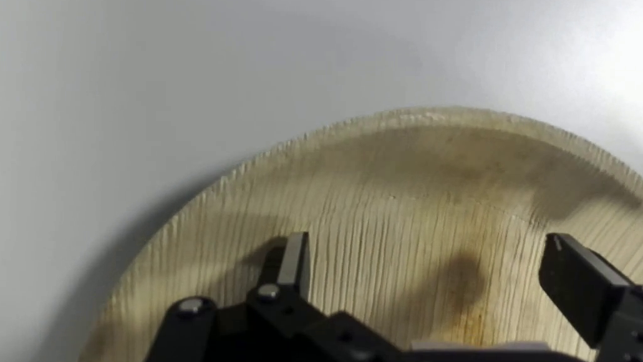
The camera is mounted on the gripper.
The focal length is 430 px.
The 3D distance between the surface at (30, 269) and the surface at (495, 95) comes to 189 mm.
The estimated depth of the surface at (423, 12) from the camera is 177 mm.
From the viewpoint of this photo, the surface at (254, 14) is 166 mm away.
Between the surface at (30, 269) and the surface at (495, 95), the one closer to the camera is the surface at (30, 269).
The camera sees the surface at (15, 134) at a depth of 152 mm.
